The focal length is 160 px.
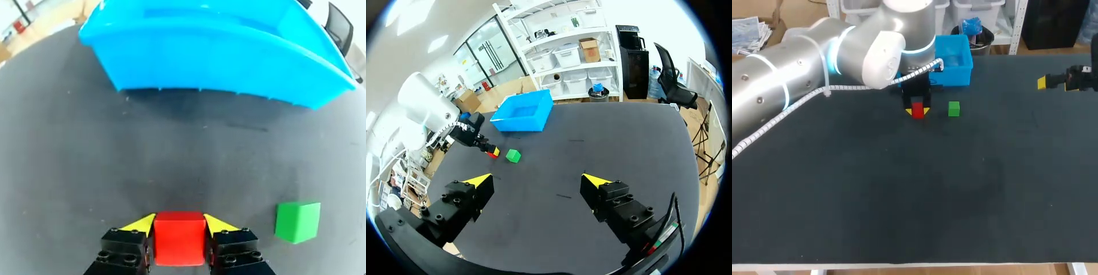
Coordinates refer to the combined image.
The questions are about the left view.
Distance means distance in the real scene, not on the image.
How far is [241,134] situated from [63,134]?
156mm

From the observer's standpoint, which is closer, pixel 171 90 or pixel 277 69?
pixel 277 69

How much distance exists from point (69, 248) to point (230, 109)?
189 mm

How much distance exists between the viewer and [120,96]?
0.13 meters

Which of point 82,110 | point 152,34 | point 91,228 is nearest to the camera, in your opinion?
point 152,34

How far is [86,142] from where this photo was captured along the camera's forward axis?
115mm

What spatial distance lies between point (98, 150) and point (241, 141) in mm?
115

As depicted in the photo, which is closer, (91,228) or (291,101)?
(91,228)

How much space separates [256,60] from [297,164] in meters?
0.10

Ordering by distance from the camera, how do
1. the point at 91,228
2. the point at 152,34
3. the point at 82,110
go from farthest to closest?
the point at 82,110 → the point at 91,228 → the point at 152,34

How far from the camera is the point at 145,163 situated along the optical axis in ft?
0.37

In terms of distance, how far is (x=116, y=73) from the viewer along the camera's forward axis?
107 mm

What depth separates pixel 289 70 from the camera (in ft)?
0.30

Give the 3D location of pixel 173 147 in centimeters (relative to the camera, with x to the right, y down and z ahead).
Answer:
(-0.7, 0.7, 11.8)

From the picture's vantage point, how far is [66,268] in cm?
7.7

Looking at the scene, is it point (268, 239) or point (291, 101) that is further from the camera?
point (291, 101)

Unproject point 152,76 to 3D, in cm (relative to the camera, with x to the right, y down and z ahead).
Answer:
(-2.3, -4.8, 11.6)

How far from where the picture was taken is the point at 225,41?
0.08m

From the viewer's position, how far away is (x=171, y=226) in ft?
0.25

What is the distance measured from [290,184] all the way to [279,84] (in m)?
0.09

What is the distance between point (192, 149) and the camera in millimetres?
119

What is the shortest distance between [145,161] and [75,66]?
0.469ft

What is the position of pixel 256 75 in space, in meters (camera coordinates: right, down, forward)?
(0.056, -0.049, 0.106)
